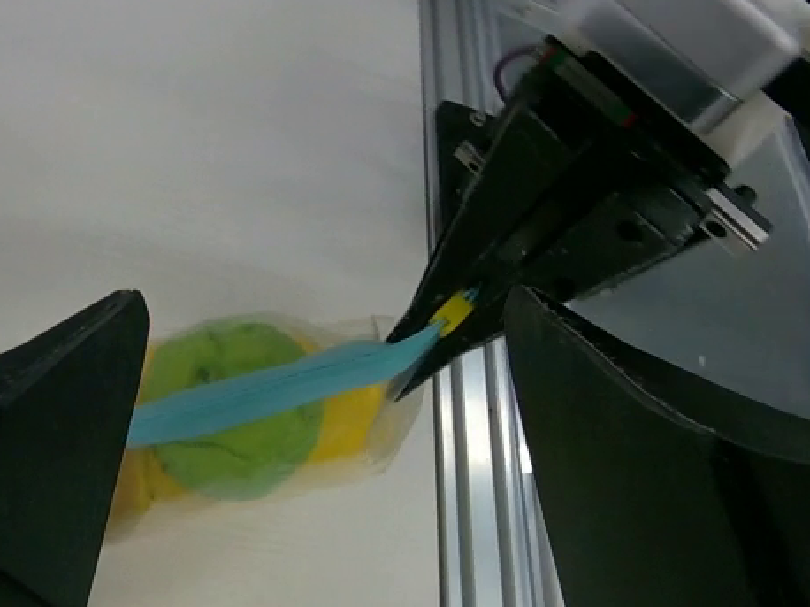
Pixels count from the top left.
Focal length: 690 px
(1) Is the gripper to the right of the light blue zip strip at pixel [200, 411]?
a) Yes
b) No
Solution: a
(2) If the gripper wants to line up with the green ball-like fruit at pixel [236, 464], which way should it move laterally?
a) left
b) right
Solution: a
